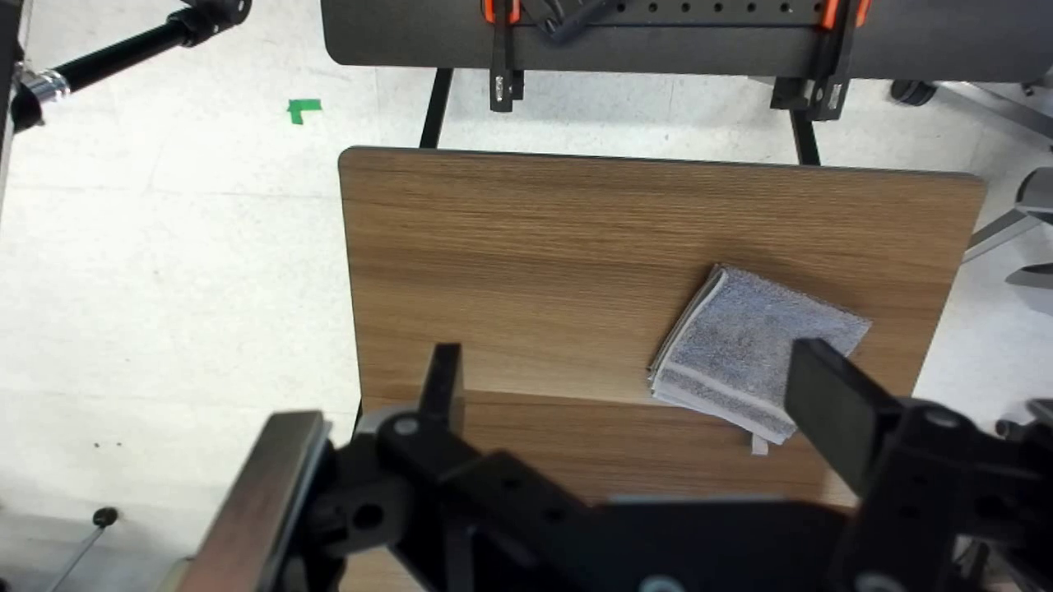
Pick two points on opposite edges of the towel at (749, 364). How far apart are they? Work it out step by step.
Real size ~ 17.0 cm
Edge pixels: (720, 418), (792, 290)
Apparent size = sqrt((792 - 720)**2 + (418 - 290)**2) = 147 px
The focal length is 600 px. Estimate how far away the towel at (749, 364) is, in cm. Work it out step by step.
Distance = focal length * real size / apparent size = 600 * 17.0 / 147 = 69.4 cm
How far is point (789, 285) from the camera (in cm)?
65.0
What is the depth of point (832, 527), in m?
0.09
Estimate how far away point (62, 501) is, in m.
2.02
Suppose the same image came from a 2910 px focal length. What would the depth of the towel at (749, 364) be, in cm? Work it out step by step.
Distance = focal length * real size / apparent size = 2910 * 17.0 / 147 = 336.5 cm
